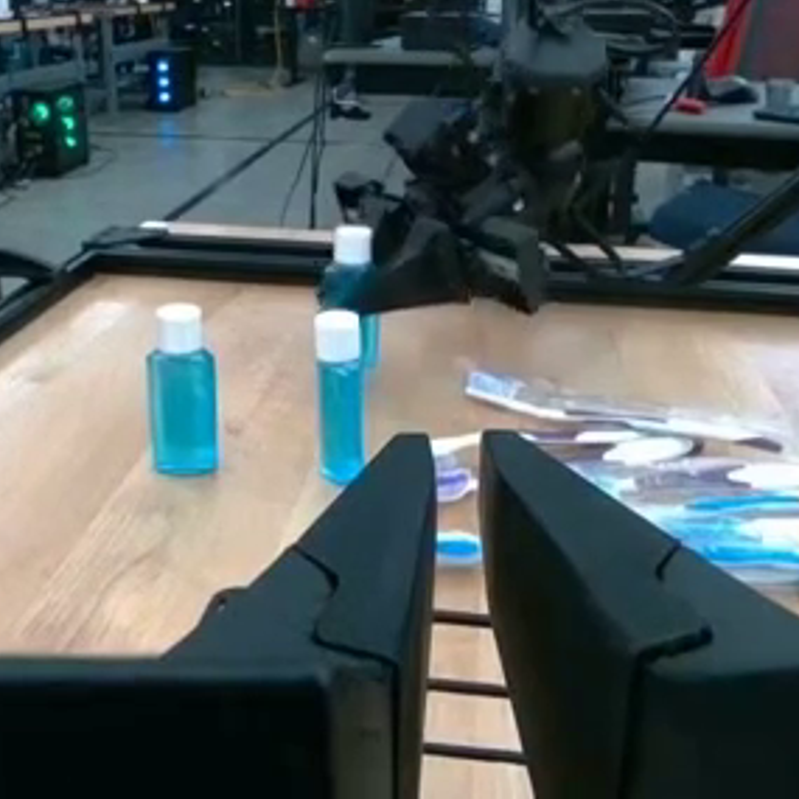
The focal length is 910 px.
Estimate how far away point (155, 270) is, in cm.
79.9
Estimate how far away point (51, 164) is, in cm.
504.4
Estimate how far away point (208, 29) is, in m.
5.728
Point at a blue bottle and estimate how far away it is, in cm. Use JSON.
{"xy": [180, 365], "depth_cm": 46.3}
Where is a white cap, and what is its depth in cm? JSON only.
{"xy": [337, 323], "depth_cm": 45.3}
